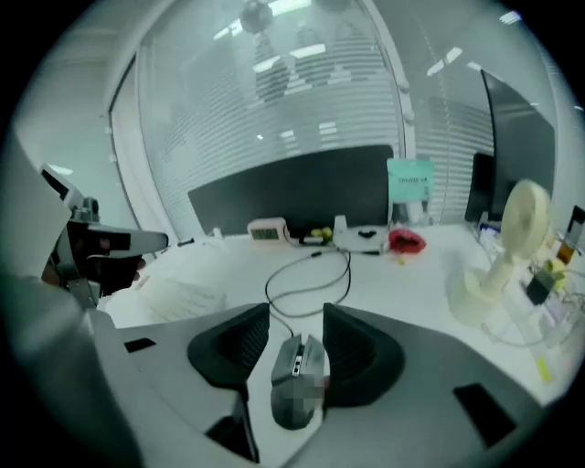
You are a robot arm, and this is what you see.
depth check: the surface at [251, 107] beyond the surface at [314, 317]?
Yes
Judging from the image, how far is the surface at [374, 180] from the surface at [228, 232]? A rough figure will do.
61 centimeters
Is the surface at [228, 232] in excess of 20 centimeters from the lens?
Yes
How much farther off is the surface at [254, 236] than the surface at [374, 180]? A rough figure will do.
14 centimeters
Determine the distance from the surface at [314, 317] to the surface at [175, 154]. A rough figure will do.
95 centimeters
